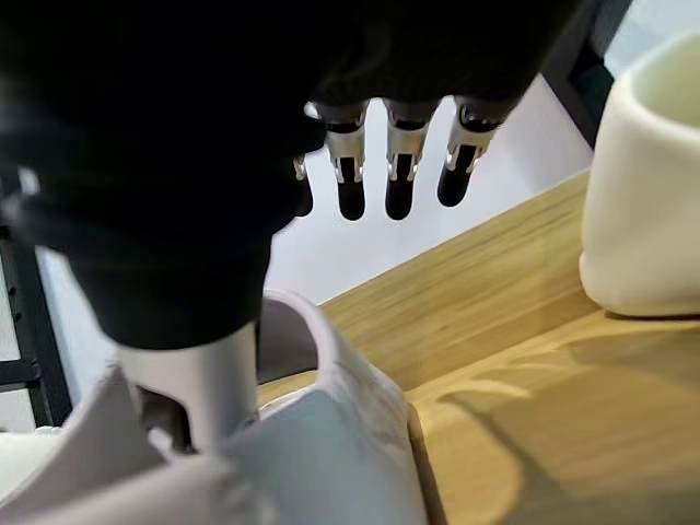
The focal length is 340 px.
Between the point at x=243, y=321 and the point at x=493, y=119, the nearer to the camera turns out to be the point at x=243, y=321.
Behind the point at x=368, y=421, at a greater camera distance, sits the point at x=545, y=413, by 2.2 centimetres.
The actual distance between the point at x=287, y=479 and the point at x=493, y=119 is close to 10.3 centimetres.
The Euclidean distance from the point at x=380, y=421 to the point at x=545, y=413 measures 6.4 centimetres.
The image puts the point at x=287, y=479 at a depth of 6.9 centimetres.
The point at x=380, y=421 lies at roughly 11.3 centimetres from the camera.
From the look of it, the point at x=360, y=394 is 11.1 centimetres from the camera.
